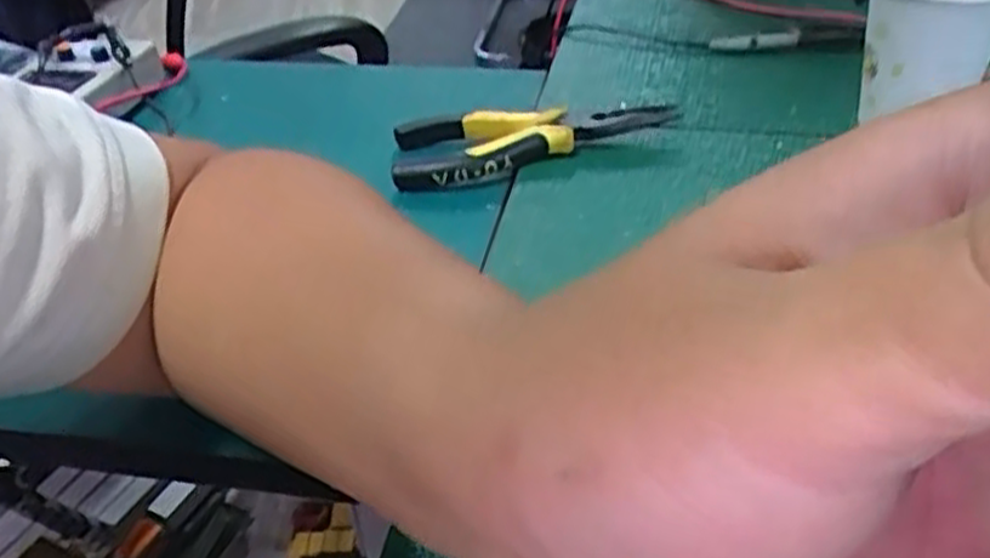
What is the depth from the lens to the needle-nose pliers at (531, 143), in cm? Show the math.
Edge pixels: (392, 163), (679, 116)
Real span across the line of sight ≈ 16.3 cm
Span in the image = √((679 − 392)² + (163 − 116)²) = 291 px
Focal length ≈ 890 px
Distance = focal length × real span ÷ span in the image = 890 × 16.3 ÷ 291 = 49.9 cm
